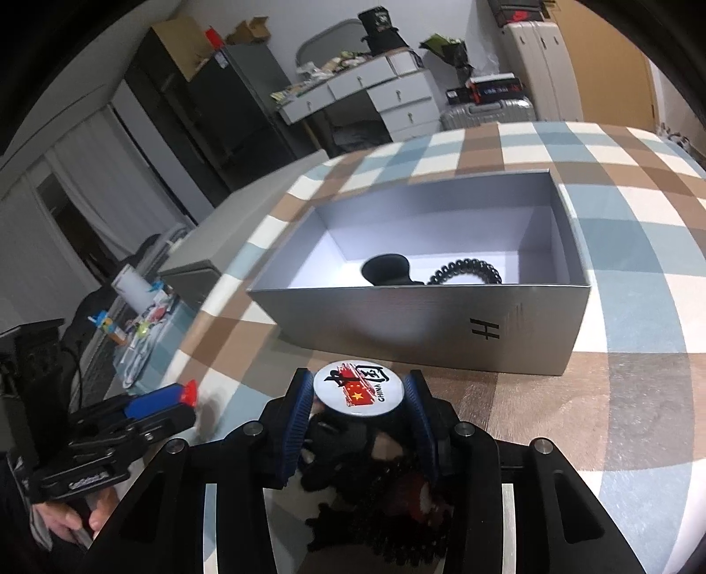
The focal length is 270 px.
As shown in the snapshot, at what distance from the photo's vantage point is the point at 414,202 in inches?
6.96

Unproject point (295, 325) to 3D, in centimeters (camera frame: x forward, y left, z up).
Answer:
(17.6, 4.3, -1.3)

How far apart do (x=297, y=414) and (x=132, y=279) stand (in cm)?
122.2

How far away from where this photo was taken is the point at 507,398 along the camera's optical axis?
116 mm

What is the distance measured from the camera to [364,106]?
63.03 inches

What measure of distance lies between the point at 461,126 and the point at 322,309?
1.313 metres

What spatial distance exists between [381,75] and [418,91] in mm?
217

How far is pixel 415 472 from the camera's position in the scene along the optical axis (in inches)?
3.84

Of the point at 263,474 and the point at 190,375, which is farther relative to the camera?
the point at 190,375

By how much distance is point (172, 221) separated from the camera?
259.9cm

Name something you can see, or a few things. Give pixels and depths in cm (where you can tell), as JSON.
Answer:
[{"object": "black clip", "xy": [387, 268], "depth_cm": 15.9}, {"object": "open grey box", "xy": [441, 327], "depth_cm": 11.6}, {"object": "black coil hair tie", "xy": [468, 270]}, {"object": "white round badge", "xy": [360, 394], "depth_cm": 11.1}]

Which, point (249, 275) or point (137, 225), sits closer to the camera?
point (249, 275)

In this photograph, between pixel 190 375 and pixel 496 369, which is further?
pixel 190 375

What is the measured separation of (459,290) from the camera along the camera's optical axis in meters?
0.094

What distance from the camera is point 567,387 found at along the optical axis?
10.2cm

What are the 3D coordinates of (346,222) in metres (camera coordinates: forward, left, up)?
(0.215, 0.012, 0.068)

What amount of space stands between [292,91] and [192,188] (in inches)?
62.57

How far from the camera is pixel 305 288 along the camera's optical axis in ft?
0.440
